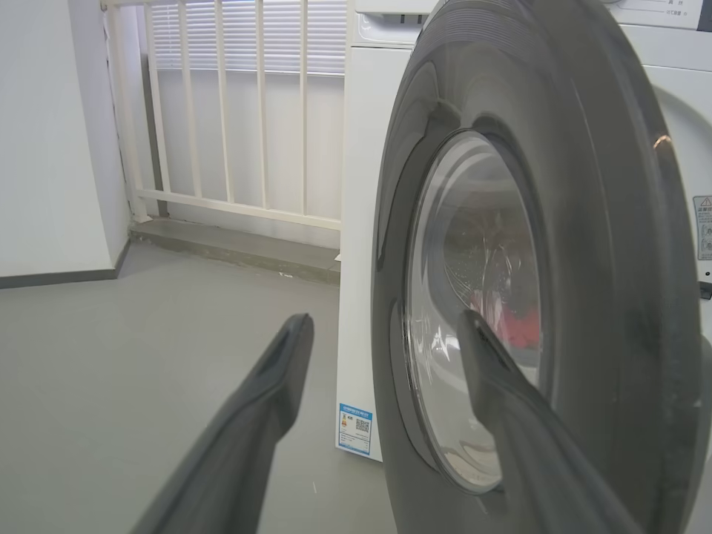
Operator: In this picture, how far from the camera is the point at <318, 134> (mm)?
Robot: 1463 mm
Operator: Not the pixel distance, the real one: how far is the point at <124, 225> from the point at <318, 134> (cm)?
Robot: 108.5 cm
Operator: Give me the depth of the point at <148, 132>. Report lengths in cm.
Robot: 178.1 cm
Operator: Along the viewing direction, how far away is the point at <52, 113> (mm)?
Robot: 1348 mm
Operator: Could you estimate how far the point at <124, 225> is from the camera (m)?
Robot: 1.848 m
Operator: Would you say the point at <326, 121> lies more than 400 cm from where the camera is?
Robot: no
